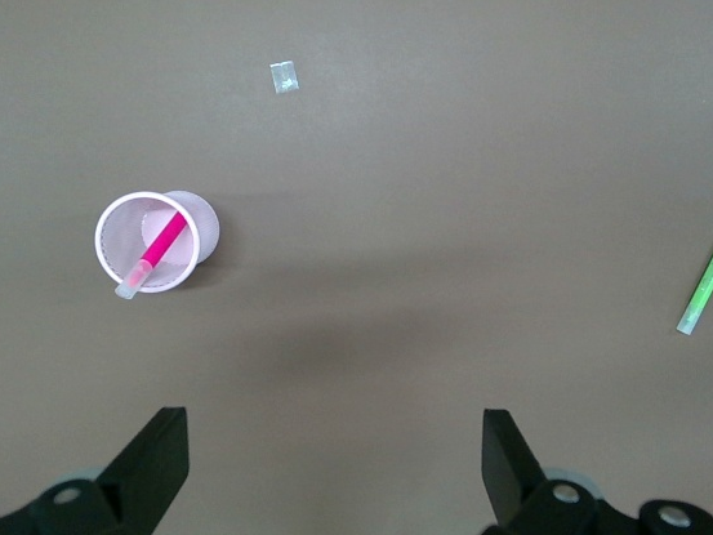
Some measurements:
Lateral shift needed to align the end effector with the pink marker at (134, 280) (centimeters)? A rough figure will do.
left by 20 centimeters
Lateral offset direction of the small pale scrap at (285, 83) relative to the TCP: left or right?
left
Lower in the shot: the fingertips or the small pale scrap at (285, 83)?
the fingertips
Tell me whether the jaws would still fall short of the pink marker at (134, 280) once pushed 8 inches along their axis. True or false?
true
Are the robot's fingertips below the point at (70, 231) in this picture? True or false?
true
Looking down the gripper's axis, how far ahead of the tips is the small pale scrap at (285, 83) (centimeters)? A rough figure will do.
38 centimeters
